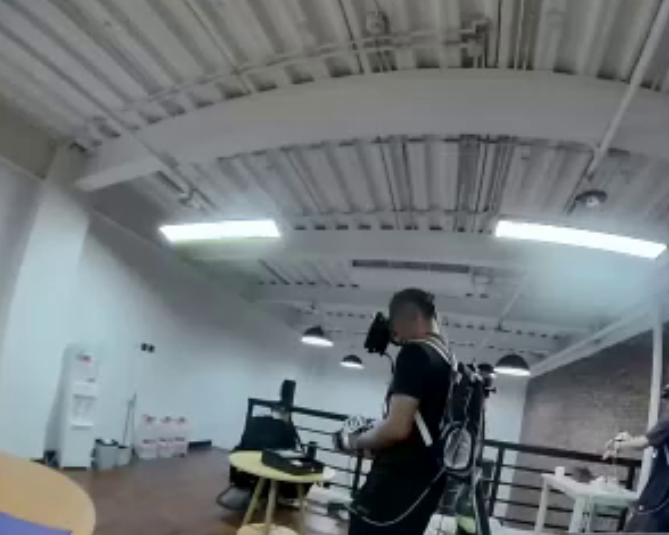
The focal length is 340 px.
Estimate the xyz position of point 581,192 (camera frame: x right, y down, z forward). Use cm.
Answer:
(193.3, -69.3, 254.8)

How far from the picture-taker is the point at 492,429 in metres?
4.833

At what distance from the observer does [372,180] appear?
3.061 m

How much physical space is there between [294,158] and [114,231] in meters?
2.155

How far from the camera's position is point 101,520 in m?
1.560

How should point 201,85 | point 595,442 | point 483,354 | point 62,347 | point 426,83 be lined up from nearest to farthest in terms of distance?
point 426,83, point 201,85, point 62,347, point 595,442, point 483,354

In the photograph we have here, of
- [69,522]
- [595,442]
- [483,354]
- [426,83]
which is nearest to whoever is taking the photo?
[69,522]

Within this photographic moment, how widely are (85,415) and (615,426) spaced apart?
599.0cm

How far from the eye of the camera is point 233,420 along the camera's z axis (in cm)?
541.0

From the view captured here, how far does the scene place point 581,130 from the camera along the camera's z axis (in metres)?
1.660

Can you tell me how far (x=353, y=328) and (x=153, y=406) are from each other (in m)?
3.038

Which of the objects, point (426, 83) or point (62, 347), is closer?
point (426, 83)

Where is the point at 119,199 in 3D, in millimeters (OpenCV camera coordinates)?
(-2284, -857, 3454)

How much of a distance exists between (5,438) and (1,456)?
7.035ft

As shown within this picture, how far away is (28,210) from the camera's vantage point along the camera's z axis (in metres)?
2.503

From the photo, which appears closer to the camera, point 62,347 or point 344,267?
point 62,347

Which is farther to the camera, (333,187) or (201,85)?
(333,187)

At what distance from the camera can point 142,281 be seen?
3801 mm

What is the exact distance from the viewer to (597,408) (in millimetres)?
3805

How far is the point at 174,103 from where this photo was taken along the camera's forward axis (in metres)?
2.406

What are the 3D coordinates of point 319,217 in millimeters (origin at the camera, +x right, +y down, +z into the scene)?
(-152, -532, 3745)

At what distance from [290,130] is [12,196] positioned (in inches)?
96.67

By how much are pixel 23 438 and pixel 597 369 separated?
6.771 metres
